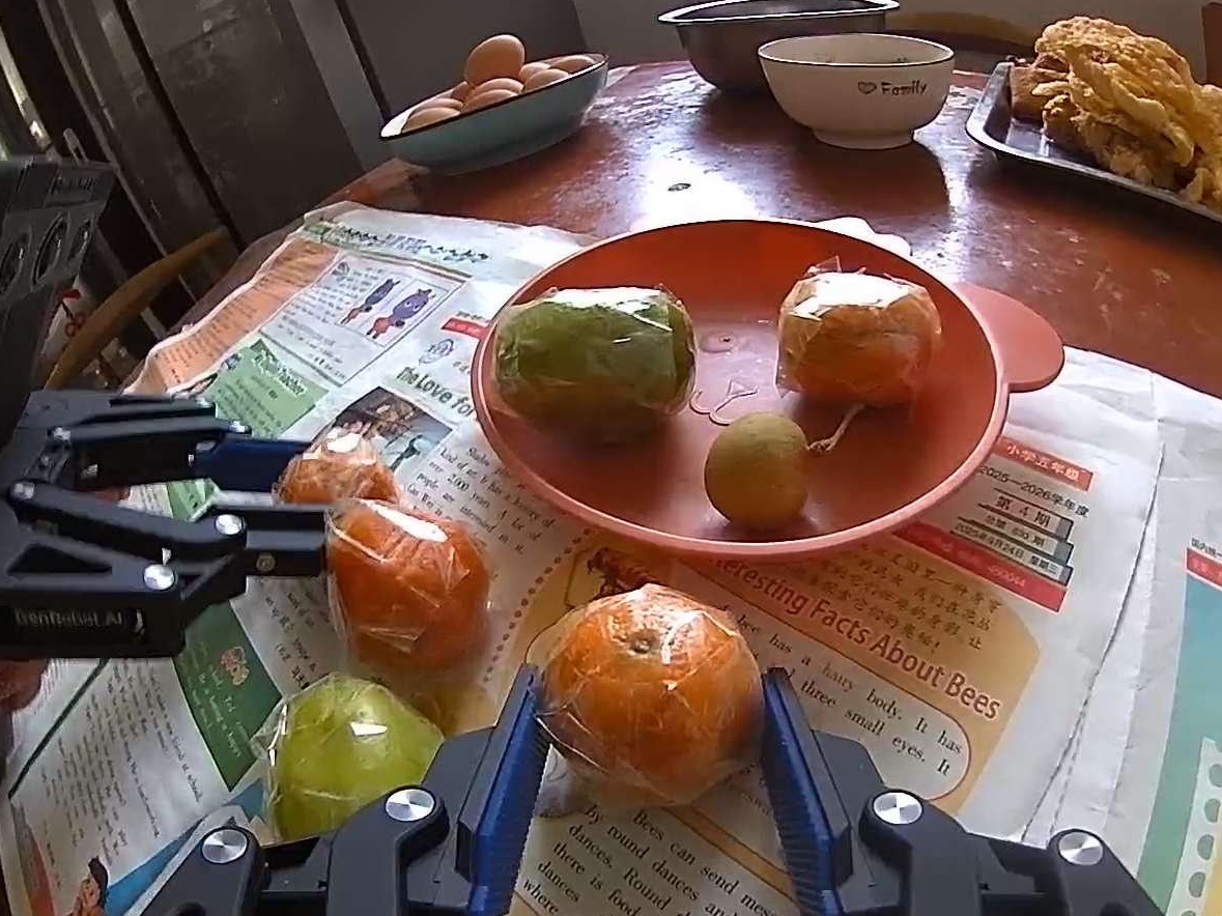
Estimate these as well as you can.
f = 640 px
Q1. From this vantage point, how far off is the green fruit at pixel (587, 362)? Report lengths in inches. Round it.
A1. 6 in

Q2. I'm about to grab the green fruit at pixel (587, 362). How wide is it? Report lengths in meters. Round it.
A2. 0.05 m

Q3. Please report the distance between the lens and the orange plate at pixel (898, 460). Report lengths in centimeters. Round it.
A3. 15 cm

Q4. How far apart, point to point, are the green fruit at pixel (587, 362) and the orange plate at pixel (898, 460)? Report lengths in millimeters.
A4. 81 mm

